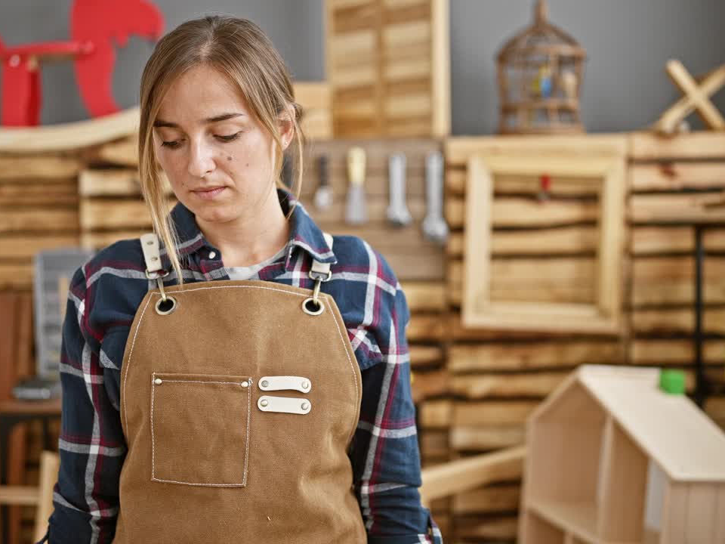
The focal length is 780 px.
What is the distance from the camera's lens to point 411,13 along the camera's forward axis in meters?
3.68

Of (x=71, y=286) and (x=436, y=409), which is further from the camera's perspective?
(x=436, y=409)

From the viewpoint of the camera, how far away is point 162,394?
1.30 metres

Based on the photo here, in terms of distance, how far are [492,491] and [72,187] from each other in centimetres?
255

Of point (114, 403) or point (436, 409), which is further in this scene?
point (436, 409)

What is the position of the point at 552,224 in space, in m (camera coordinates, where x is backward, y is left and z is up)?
(-3.73, -0.90, 0.23)

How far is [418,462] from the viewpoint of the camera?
56.5 inches

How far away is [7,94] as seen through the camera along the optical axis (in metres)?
3.73

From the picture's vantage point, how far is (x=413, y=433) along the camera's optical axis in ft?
4.70

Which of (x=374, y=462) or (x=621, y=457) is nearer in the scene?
(x=374, y=462)

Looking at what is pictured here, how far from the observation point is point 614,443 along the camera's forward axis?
258cm

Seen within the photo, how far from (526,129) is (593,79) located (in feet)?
2.24

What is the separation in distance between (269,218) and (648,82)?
3204 millimetres

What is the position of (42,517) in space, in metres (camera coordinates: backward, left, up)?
(-3.14, 1.29, -0.99)

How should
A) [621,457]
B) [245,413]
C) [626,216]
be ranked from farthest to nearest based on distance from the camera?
[626,216]
[621,457]
[245,413]

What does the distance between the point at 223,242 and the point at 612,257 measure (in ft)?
8.60

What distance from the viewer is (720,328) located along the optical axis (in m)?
3.71

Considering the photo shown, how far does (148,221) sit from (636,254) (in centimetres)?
235

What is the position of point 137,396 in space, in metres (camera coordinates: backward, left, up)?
(-1.30, 0.38, -0.21)

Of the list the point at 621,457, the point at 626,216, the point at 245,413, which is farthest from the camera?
the point at 626,216

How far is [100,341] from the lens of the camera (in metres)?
1.34

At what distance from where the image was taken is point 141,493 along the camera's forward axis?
130 centimetres

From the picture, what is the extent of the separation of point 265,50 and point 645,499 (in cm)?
201
